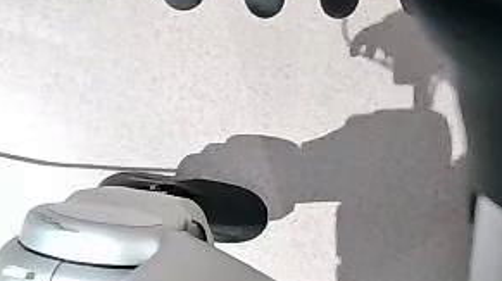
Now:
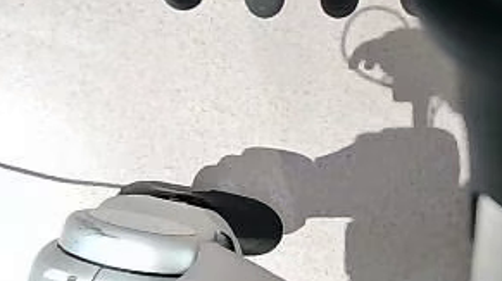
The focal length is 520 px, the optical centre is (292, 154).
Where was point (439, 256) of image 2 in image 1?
[428, 235]
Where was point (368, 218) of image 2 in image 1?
[355, 200]
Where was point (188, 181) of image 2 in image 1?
[171, 170]
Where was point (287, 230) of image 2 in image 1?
[273, 215]
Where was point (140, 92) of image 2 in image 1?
[116, 82]
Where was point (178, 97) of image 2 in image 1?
[155, 85]
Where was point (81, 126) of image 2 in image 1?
[57, 119]
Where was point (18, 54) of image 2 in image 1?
out of view
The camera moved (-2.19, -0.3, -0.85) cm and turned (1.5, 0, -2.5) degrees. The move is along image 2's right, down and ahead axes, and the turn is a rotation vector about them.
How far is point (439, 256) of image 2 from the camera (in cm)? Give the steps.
Same point in image 1: (428, 235)
Lens distortion: small
Corrected for the turn = (428, 235) rotated by (-1.5, 0, 2.5) degrees = (425, 255)
Shift in x = 425 - 439 = -14 px
Pixels from centre = 425 - 292 = 133 px
Depth = (focal length * move right - pixels from centre * move ahead) / shift = (520 * (-2.19) - 133 * (-0.85)) / (-14) = (-1138.8 - (-113.05)) / (-14) = -1025.75 / (-14) = 73.3 cm
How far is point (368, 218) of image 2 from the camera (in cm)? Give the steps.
Same point in image 1: (355, 200)
Lens distortion: small
Corrected for the turn = (355, 200) rotated by (-1.5, 0, 2.5) degrees = (353, 216)
Shift in x = 353 - 368 = -15 px
Pixels from centre = 353 - 292 = 61 px
Depth = (focal length * move right - pixels from centre * move ahead) / shift = (520 * (-2.19) - 61 * (-0.85)) / (-15) = (-1138.8 - (-51.85)) / (-15) = -1086.95 / (-15) = 72.5 cm
